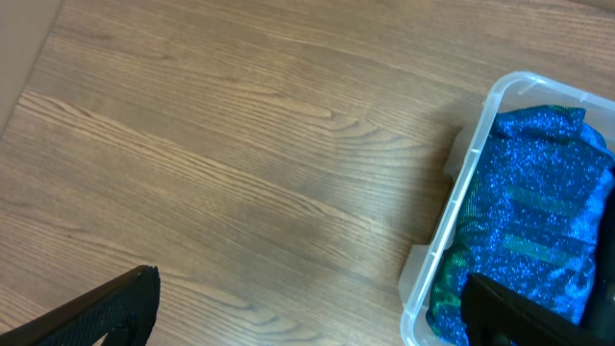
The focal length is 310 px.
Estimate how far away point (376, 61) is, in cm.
44.0
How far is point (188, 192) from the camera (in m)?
0.444
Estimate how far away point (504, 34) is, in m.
0.427
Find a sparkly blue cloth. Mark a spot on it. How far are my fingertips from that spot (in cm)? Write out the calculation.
Where the fingertips would meet: pixel (305, 284), depth ≈ 9.5 cm
Sparkly blue cloth: pixel (541, 183), depth ≈ 28.6 cm
Ahead = object depth - fingertip depth = 28.6 - 9.5 = 19.1 cm
Right of the fingertips ≈ 21.7 cm
Down from the fingertips ≈ -2.6 cm
Straight-line distance = sqrt(ahead^2 + right^2 + down^2) = sqrt(19.1^2 + 21.7^2 + (-2.6)^2) = 29.0 cm
